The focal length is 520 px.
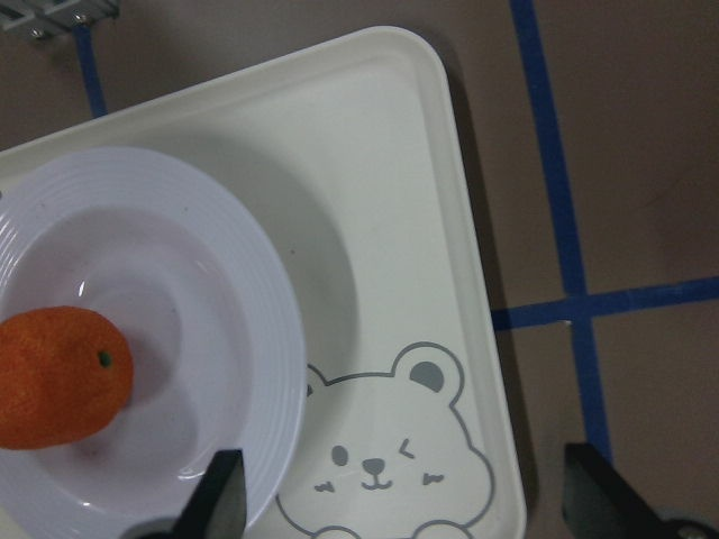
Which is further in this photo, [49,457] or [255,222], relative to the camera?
[49,457]

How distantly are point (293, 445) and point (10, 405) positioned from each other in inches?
4.95

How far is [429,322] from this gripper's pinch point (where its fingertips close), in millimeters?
100

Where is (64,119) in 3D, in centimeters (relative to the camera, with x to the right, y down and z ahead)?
(-18.0, -8.8, 30.9)

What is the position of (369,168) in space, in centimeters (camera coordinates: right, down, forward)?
(0.1, -4.8, 25.7)

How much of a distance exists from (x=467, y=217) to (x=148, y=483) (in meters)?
0.234

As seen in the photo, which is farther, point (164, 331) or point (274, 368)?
point (164, 331)

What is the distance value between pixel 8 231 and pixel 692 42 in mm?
343

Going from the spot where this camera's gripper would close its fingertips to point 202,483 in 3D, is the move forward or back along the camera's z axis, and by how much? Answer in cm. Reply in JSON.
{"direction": "back", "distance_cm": 3.5}

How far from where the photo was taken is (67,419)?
0.244 metres

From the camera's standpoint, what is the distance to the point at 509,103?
0.787ft

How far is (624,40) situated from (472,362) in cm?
15.8

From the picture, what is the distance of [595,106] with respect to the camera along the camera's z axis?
9.06 inches

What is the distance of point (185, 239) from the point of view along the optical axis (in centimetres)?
26.2

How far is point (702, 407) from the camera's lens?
0.222 metres

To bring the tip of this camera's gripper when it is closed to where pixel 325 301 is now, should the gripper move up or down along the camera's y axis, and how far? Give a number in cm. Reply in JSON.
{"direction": "up", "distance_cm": 4.2}

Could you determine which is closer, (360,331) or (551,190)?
(551,190)

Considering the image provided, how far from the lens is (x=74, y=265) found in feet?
0.942

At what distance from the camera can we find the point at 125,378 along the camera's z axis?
10.82 inches

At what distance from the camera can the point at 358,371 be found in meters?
0.263

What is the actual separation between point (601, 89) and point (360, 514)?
0.769 feet

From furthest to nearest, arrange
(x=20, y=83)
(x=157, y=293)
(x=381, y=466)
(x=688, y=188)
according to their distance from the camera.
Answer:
(x=20, y=83), (x=157, y=293), (x=381, y=466), (x=688, y=188)

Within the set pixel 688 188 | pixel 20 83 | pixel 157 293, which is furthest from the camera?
pixel 20 83

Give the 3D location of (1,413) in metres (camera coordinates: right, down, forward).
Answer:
(-0.160, 0.065, 0.227)

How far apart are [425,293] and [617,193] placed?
97 mm

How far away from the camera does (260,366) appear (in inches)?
9.83

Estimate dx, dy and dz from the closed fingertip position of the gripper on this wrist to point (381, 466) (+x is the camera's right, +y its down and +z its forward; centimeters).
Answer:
(-0.3, 4.1, 10.1)
